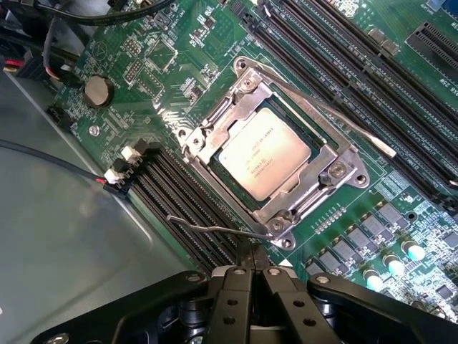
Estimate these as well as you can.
Would a gripper moving from the coin battery at column 99, row 91 to the socket need to go rightward in the frame? Format: JSON
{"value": "yes"}

Dragging a cursor across the photo from the left edge to the right edge, which would it pass first, the cpu or the socket? Format: JSON
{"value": "the cpu"}

Putting the cpu and the coin battery at column 99, row 91 in a lunchbox without changing their sideways order in the image, on which side does the coin battery at column 99, row 91 end up: left or right? Format: JSON
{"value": "left"}

Cropping slivers off the image's upper edge, which object is lost sooner, the cpu or the coin battery at column 99, row 91? Format: JSON
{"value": "the coin battery"}

